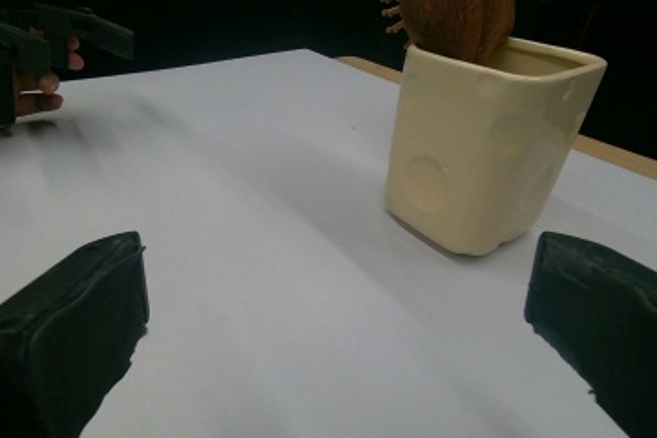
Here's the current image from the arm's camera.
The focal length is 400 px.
how far is the cup @ column 486, row 148 from the brush @ column 453, row 28 in real life
No need to be exact. Answer: They're about 7 centimeters apart.
What's the depth of the cup @ column 486, row 148 in this frame? No need to be exact. Answer: The camera is 19 centimeters from the cup @ column 486, row 148.
How far away from the viewer does the brush @ column 453, row 28 sit? No need to be exact. Answer: It's 21 centimeters away.
Judging by the image, how wide do you think the cup @ column 486, row 148 is? No need to be exact. Answer: I'd put it at 10 centimeters.
